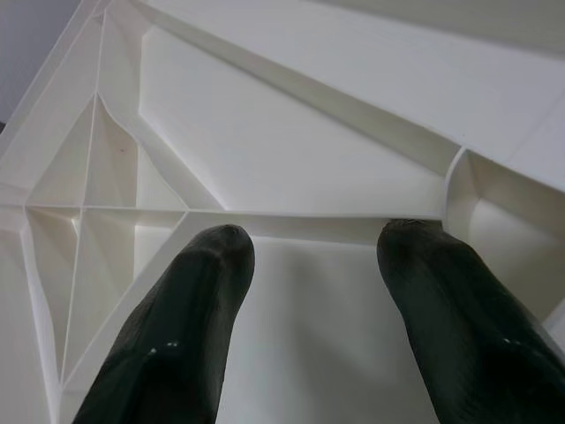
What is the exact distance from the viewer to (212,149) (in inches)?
7.01

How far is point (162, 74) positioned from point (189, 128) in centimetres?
5.6

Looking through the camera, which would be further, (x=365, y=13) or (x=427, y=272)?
(x=365, y=13)

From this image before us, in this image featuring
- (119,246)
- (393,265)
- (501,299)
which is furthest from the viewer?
(119,246)

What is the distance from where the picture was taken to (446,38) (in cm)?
12.1

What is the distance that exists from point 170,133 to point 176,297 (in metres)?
0.16

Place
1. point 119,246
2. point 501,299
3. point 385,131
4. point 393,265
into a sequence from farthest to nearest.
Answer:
point 119,246, point 385,131, point 393,265, point 501,299

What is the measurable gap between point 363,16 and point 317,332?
123 millimetres

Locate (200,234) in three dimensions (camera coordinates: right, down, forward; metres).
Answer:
(-0.022, 0.006, 0.092)

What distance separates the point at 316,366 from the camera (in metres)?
0.11

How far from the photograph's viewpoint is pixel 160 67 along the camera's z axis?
226 mm

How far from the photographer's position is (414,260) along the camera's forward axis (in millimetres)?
76

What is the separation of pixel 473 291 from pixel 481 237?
4.7 centimetres

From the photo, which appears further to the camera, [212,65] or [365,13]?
[212,65]

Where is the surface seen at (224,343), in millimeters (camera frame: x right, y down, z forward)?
(-12, 27, 74)

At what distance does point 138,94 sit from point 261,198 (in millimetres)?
134

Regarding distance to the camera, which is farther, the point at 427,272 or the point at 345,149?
the point at 345,149

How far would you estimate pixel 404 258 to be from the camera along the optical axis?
80mm

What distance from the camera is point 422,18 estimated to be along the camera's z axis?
12.9cm

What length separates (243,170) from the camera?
162 millimetres

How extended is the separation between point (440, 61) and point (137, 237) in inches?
6.27

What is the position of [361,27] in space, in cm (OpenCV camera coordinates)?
(3.1, -7.3, 14.3)

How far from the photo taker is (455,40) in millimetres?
119
